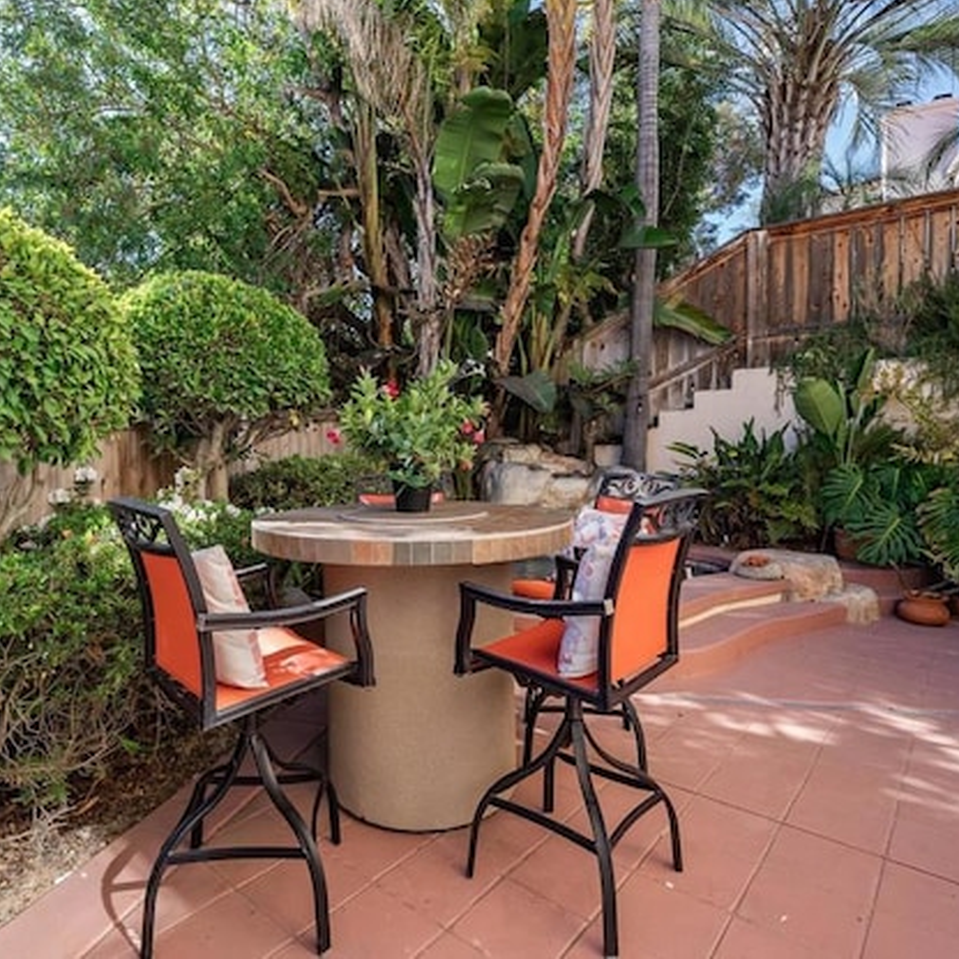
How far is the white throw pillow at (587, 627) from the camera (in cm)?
178.4
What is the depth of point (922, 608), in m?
4.398
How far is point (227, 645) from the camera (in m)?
1.734
